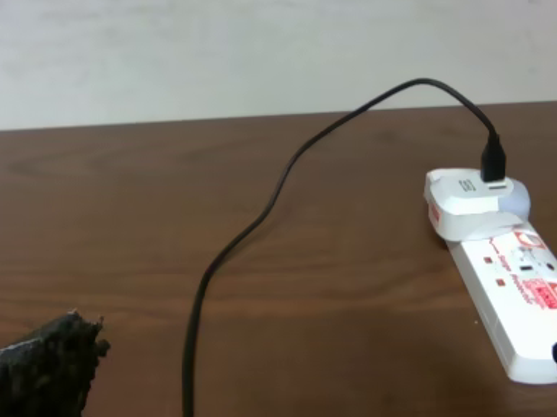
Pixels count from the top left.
My fingers vs the strip seen at (510, 280): how far apart, left to right? (in millimeters) -> right by 127
If the hand keeps moving straight where it points, how far until the fingertips are level with the strip seen at (510, 280)? (in millimeters) -> 182
